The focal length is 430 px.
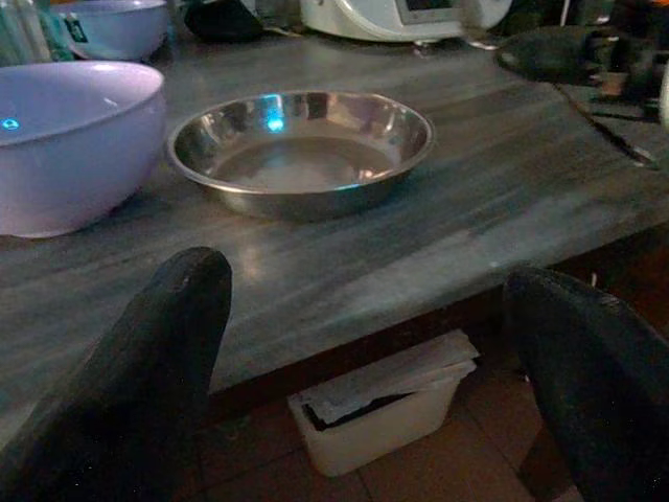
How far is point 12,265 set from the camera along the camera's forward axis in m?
0.201

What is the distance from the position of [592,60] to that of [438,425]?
79.0 centimetres

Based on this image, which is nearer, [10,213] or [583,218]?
[10,213]

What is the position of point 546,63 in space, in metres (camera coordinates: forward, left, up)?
(0.219, -0.108, 0.098)

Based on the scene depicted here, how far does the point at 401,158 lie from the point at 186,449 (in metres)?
0.220

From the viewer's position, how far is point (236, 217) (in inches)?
8.97

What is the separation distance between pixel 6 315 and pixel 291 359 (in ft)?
0.402

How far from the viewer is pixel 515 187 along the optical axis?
24.0 centimetres

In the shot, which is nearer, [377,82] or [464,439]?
[377,82]

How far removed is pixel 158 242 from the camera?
0.695 ft

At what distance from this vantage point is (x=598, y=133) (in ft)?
0.967

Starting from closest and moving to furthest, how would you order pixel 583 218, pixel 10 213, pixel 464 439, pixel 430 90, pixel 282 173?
pixel 10 213, pixel 583 218, pixel 282 173, pixel 430 90, pixel 464 439

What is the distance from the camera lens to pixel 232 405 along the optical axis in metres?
0.154

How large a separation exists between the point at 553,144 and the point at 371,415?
54.7 centimetres

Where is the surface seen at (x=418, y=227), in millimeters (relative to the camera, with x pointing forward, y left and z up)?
(214, -40, 12)

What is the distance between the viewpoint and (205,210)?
0.233 metres

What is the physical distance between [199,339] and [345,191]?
133mm

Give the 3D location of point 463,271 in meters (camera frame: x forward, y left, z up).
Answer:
(0.188, -0.055, -0.009)

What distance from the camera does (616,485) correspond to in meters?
0.065

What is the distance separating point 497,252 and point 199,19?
1.925 feet

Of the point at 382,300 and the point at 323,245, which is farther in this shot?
the point at 323,245

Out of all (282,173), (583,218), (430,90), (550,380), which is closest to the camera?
(550,380)

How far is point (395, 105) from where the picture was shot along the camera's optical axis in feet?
0.915
